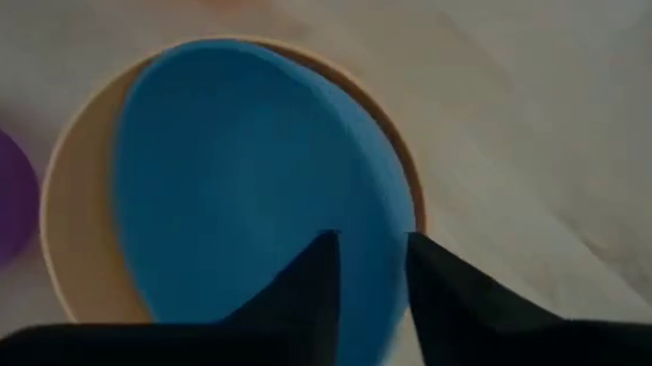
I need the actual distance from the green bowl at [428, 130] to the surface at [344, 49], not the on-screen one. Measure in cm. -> No green bowl visible
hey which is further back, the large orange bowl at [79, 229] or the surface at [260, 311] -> The large orange bowl at [79, 229]
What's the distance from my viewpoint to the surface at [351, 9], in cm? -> Around 21.4 centimeters
